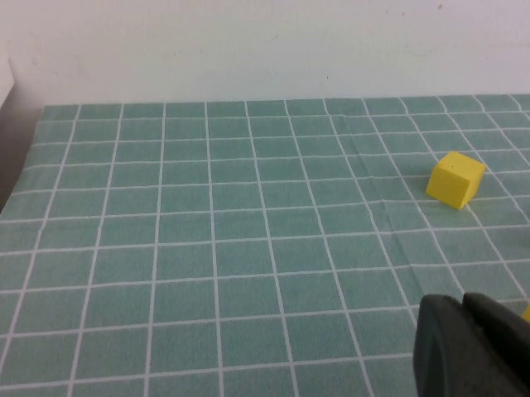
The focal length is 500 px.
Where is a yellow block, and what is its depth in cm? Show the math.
Position in the image: (457, 174)
Opposite edges: (444, 203), (465, 156)
Size in pixels = sqrt((465 - 444)^2 + (203 - 156)^2) = 51 px
Actual size ≈ 4.8 cm
Distance from the camera = focal length * actual size / size in pixels = 500 * 4.8 / 51 = 47.1 cm
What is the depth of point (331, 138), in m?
0.569
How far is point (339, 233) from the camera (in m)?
0.446
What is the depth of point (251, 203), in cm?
47.3
